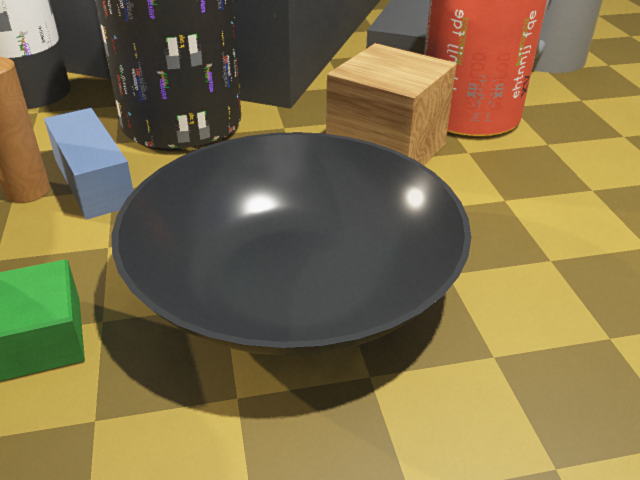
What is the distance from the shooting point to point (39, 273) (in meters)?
0.295

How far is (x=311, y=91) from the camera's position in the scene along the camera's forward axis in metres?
0.510

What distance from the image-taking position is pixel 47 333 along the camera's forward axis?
27.3cm

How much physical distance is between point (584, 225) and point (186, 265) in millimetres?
224

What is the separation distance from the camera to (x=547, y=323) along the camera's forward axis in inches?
12.23

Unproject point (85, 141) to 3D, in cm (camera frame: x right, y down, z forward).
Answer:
(-13.8, -5.8, 38.5)

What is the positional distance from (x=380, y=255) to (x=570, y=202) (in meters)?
0.132

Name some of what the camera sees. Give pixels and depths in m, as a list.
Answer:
- bowl (291, 242): 0.352 m

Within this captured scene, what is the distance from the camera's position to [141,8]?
372mm

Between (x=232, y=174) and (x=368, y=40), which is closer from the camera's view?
(x=232, y=174)

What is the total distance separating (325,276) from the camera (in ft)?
1.083

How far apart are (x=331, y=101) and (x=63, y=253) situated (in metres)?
0.180

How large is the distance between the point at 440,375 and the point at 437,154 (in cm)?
19.1

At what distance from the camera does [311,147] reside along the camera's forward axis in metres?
0.374

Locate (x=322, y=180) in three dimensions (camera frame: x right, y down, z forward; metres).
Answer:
(0.001, -0.034, 0.373)

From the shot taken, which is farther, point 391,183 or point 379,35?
point 379,35

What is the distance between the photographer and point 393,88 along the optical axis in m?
0.378

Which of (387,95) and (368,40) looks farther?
(368,40)
